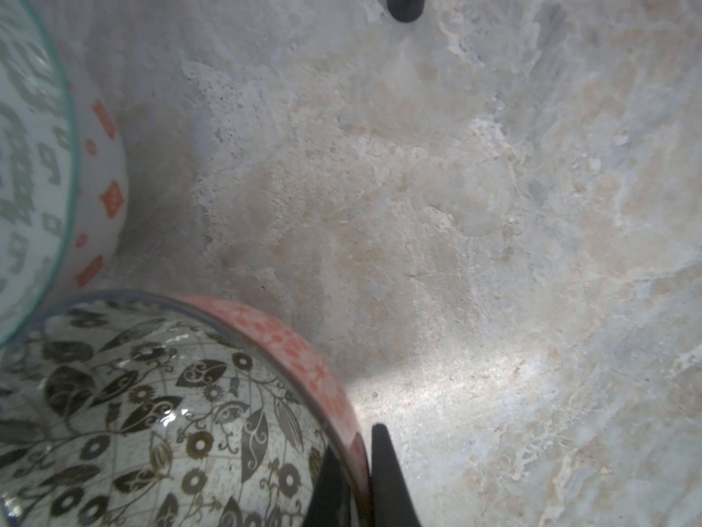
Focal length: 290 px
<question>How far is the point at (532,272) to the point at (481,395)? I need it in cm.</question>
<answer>Measured point to point, the point at (532,272) and the point at (481,395) are 6.0 cm apart.</answer>
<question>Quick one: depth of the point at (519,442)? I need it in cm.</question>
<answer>The camera sees the point at (519,442) at a depth of 13.9 cm.</answer>
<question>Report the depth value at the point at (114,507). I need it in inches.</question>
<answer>The point at (114,507) has a depth from the camera of 4.4 in.</answer>
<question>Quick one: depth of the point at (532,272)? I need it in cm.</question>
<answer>The range from the camera to the point at (532,272) is 13.4 cm.</answer>
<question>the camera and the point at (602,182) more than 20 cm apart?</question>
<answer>no</answer>
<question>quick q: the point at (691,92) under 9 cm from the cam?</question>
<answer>no</answer>
